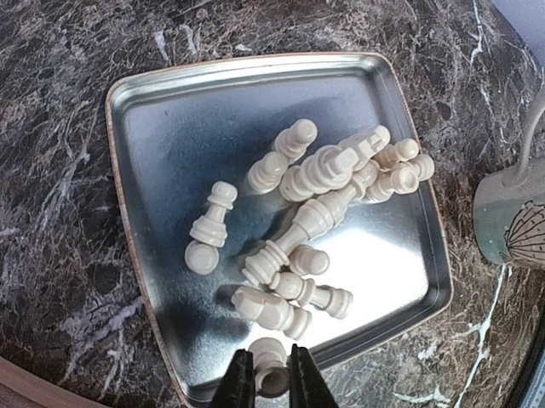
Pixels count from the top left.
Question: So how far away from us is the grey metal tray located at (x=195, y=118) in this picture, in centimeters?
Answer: 14.2 cm

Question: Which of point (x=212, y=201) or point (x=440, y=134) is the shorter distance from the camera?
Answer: point (x=212, y=201)

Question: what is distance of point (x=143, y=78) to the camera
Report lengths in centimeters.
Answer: 13.0 cm

